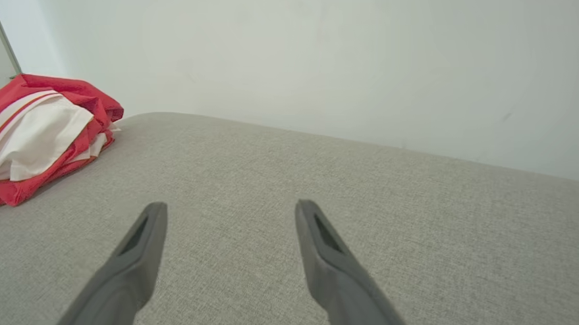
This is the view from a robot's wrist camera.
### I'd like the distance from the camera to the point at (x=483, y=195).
291 millimeters from the camera.

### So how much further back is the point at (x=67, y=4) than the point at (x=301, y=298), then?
Looks like 655 millimeters.

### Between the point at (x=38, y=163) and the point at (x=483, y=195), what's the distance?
Estimated: 456 millimeters.

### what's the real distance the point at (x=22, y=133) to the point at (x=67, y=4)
Best guess: 731 millimeters.

